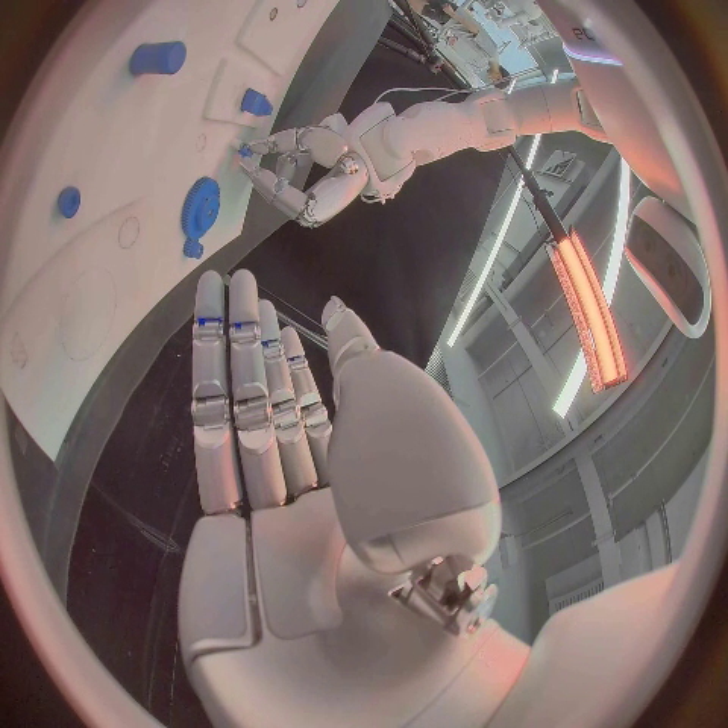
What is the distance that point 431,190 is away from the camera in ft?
2.499

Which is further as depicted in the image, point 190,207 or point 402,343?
point 402,343

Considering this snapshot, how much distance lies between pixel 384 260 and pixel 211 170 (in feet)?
2.696

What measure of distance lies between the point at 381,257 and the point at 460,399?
153.5 cm

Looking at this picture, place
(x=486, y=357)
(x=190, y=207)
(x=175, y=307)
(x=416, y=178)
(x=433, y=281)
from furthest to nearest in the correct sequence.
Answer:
1. (x=486, y=357)
2. (x=433, y=281)
3. (x=416, y=178)
4. (x=175, y=307)
5. (x=190, y=207)

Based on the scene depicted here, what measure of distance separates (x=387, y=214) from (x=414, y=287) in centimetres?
31.8

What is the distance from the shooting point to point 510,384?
219.8 cm

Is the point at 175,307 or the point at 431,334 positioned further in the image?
the point at 431,334

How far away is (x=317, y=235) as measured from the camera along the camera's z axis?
0.820 metres

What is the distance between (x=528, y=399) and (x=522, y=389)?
0.144 m

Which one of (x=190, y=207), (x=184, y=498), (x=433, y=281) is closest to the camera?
(x=190, y=207)

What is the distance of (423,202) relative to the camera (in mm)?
785

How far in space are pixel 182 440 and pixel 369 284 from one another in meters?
0.926

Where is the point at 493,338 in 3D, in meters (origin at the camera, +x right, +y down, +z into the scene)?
(2.003, -0.275, 2.571)

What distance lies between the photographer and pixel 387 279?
3.084ft

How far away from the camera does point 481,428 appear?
1.878 meters

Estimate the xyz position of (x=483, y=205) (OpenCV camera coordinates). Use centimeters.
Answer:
(64.7, -64.1, 80.5)

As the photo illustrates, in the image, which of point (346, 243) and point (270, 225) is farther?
point (346, 243)

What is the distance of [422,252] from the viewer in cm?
89.4

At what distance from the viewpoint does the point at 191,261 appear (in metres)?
0.208

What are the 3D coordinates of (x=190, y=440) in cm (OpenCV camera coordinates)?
(-55.8, 21.1, 53.7)

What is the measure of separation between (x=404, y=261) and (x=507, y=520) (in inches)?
78.10

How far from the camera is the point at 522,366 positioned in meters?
2.106
